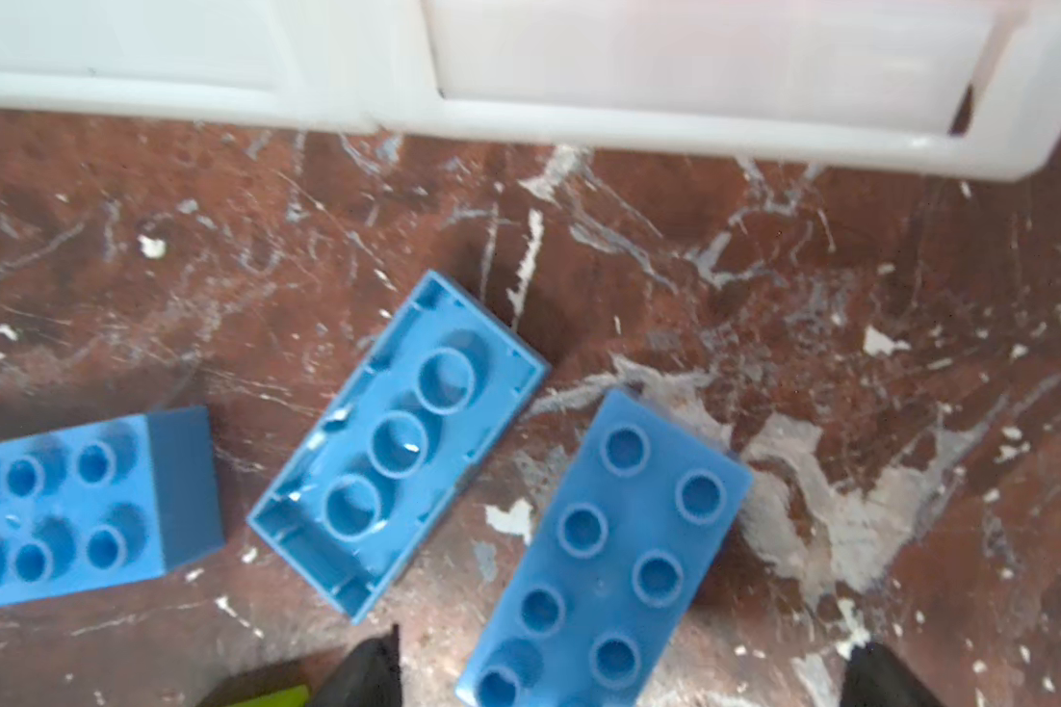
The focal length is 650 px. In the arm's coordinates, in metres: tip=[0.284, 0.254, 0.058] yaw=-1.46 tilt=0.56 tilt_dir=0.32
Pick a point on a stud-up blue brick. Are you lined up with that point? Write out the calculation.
Stud-up blue brick: at (606, 577)
Going straight down, the gripper lands at: (625, 597)
Offset right in the picture ~ -0.004 m
Offset up in the picture ~ 0.003 m
Picture right, in the arm's axes = (cos(yaw), sin(yaw)) = (cos(-1.46), sin(-1.46)) = (0.111, -0.994)
Picture up, in the arm's axes = (-sin(yaw), cos(yaw)) = (0.994, 0.111)
Move = offset right * picture right + offset up * picture up = -0.004 * (0.111, -0.994) + 0.003 * (0.994, 0.111) = (0.003, 0.004) m
Target = tip + move = (0.284, 0.254) + (0.003, 0.004) = (0.287, 0.258) m
Distance to move = sqrt(0.003**2 + 0.004**2) = 0.005 m
Lined up (within 0.02 m)? 0.005 < 0.02, so yes
